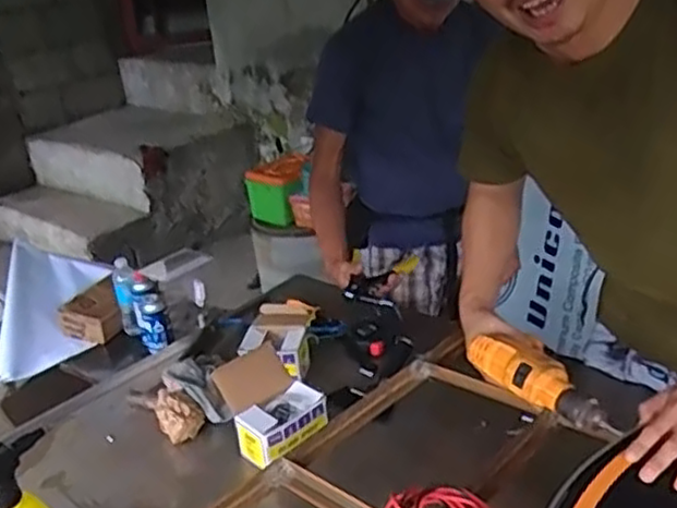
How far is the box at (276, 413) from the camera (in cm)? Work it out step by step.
Endpoints: (237, 357), (296, 448)
Real size ≈ 17.4 cm
Size in pixels = √((296 - 237)² + (448 - 357)²) = 108 px
Focal length ≈ 750 px
Distance from the camera = focal length · real size / size in pixels = 750 · 17.4 / 108 = 120.8 cm
